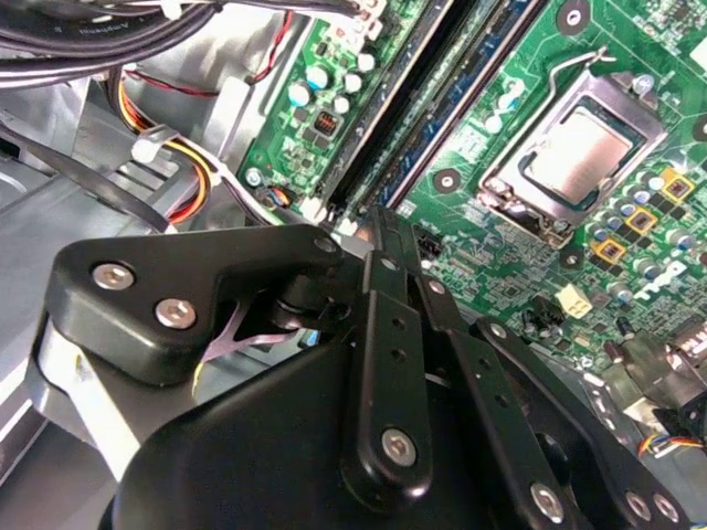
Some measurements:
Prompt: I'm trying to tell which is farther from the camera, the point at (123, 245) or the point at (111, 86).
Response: the point at (111, 86)

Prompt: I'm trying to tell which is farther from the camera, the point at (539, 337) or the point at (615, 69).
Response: the point at (539, 337)

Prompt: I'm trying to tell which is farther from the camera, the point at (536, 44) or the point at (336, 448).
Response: the point at (536, 44)

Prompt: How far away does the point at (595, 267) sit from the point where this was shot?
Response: 0.213 metres

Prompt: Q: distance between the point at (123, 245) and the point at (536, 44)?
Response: 0.159 metres

